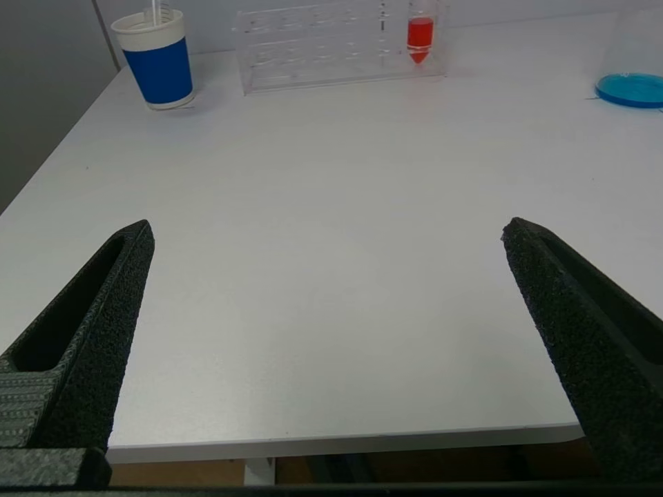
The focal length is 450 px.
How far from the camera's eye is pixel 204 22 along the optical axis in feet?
2.094

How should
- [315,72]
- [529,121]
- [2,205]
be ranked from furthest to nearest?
[2,205]
[315,72]
[529,121]

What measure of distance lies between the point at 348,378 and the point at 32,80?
812mm

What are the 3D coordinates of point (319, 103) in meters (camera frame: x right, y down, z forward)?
(-0.014, -0.160, 0.490)

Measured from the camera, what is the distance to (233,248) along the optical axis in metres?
0.318

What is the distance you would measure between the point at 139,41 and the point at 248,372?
1.274 ft

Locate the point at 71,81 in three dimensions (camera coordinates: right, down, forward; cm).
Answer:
(-45.3, -29.2, 73.6)

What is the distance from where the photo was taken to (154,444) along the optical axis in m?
0.214

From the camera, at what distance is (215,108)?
1.644 ft

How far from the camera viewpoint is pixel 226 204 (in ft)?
1.175

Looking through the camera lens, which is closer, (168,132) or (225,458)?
(225,458)

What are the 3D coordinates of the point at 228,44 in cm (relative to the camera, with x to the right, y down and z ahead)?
(-15.7, -30.9, 65.9)

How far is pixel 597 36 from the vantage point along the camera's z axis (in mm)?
583

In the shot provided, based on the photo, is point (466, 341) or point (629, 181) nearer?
point (466, 341)

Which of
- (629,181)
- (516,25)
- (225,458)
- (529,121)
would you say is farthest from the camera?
(516,25)

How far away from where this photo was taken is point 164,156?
0.425 metres

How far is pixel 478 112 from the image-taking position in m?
0.450

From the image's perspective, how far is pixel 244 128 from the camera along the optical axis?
45.7 centimetres

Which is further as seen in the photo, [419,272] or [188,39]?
[188,39]

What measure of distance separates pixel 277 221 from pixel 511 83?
0.324 meters

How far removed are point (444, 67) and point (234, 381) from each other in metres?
0.449

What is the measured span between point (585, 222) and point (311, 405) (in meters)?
0.228

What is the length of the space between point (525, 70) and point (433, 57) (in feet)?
0.337
